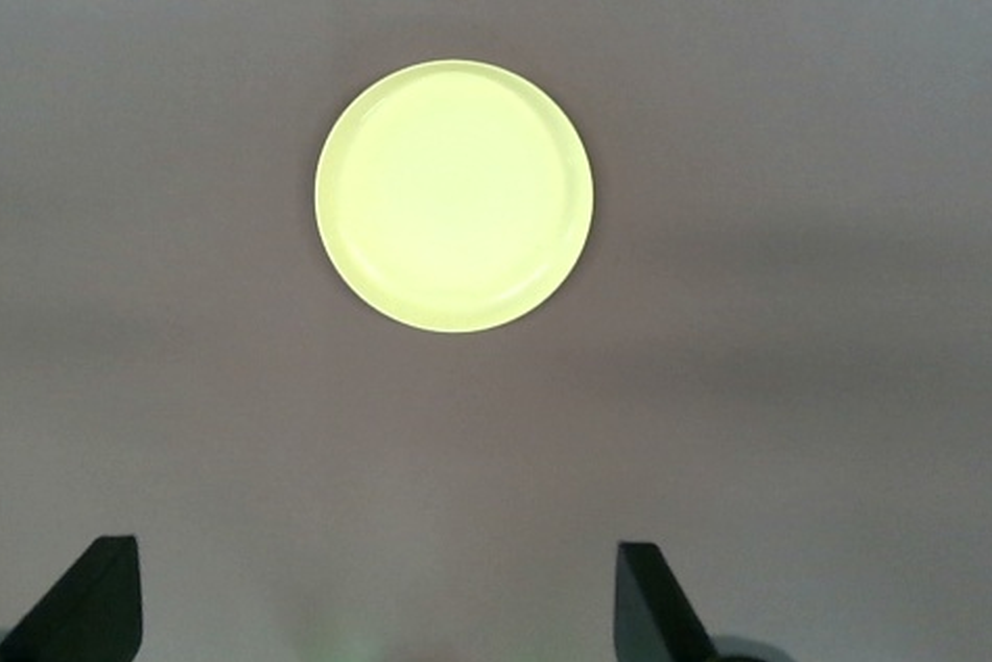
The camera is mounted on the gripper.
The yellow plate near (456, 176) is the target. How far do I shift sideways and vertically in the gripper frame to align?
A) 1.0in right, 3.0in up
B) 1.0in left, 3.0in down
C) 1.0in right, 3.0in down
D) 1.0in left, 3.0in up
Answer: A
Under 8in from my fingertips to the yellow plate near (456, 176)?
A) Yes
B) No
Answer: B
